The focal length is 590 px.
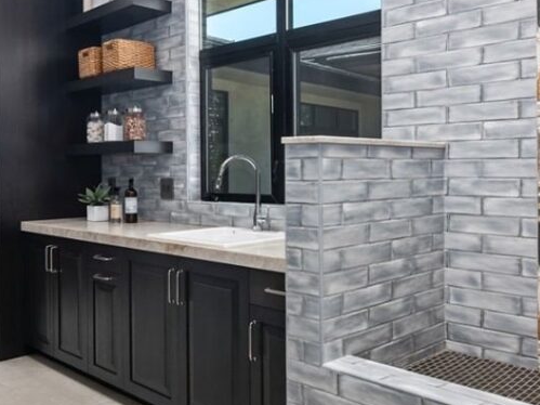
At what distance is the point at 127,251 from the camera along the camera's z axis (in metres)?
3.01

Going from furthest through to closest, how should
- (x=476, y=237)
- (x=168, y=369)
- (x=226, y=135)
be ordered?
(x=226, y=135), (x=168, y=369), (x=476, y=237)

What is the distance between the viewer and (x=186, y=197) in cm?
360

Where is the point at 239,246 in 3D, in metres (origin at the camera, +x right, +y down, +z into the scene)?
(-0.13, 0.18, 2.50)

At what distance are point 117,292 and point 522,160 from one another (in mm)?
2048

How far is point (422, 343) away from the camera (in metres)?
2.26

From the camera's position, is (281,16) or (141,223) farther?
(141,223)

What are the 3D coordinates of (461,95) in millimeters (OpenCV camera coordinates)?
(740, -413, 2275)

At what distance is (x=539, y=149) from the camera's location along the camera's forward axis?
210 cm

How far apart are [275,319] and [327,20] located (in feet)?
4.88

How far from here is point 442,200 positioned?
7.70ft

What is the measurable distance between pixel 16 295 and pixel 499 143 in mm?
3088

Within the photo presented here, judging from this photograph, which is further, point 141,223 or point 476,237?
point 141,223

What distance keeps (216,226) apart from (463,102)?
163 cm

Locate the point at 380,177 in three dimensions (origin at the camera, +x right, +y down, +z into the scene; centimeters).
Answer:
(38, -9, 205)

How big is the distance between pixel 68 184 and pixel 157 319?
172 centimetres

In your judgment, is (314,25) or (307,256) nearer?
(307,256)

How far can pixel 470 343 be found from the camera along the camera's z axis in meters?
2.31

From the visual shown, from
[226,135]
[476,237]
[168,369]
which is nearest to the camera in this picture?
[476,237]

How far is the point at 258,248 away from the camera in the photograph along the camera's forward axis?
247 centimetres

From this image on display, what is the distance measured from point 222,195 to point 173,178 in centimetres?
40

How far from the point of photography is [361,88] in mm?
2749

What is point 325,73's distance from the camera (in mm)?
2938
